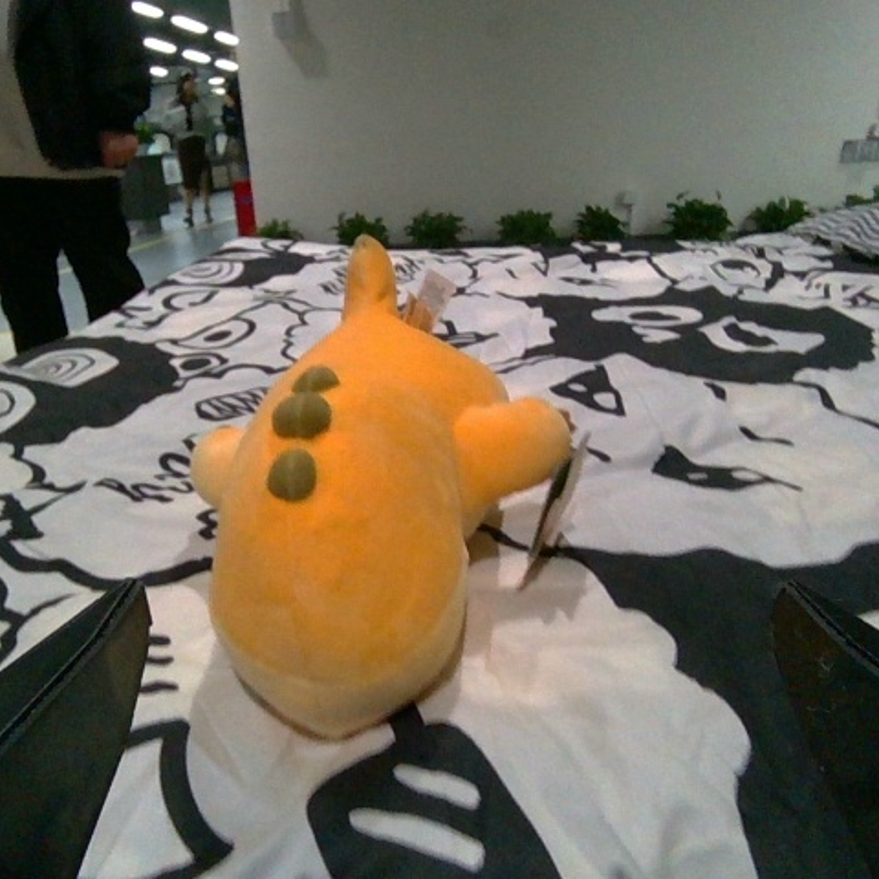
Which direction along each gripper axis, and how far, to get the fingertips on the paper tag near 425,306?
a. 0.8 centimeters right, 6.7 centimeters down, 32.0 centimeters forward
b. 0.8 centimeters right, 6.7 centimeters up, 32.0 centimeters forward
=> a
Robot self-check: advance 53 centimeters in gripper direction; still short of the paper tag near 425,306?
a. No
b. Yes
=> a
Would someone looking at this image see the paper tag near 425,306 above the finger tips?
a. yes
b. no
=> a
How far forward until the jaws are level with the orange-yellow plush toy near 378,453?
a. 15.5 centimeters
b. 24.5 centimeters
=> a
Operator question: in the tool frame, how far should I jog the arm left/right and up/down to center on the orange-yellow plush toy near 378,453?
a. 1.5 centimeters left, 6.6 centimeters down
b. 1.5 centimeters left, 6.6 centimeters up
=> a
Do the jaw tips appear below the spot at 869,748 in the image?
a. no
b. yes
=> a
